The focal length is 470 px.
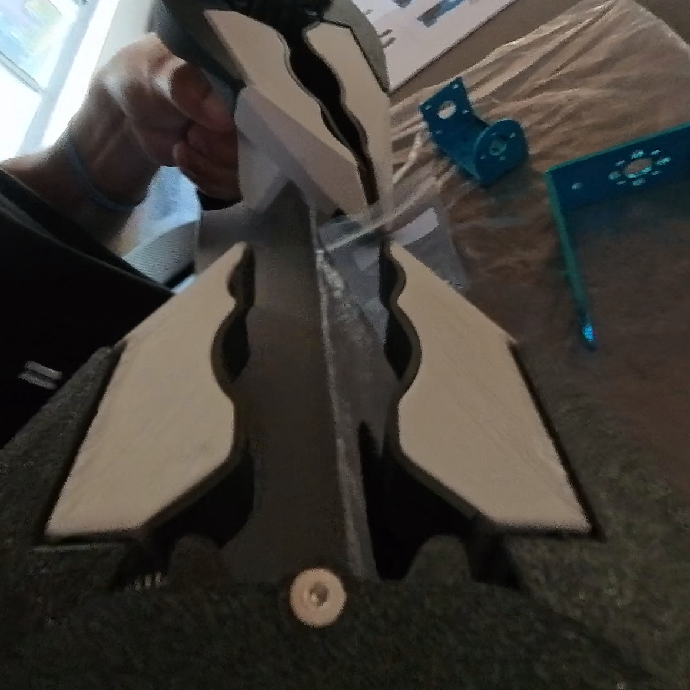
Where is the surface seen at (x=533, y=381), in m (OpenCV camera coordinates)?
(0.033, 0.005, 0.087)

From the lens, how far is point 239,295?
0.112 m

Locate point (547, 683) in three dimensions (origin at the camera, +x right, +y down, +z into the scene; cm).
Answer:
(1.9, 3.2, 5.0)

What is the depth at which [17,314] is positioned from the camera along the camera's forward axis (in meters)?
0.228

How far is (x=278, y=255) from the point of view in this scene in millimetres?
256

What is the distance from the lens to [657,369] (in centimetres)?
14.7

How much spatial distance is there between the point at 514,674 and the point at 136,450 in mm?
56

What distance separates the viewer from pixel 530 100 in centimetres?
21.2

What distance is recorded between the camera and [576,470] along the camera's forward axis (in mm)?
73

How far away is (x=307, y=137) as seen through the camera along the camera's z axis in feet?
0.479

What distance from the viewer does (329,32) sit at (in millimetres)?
178

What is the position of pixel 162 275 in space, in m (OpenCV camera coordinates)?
(-0.205, -0.081, 0.515)

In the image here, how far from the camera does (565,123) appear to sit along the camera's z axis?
197 millimetres
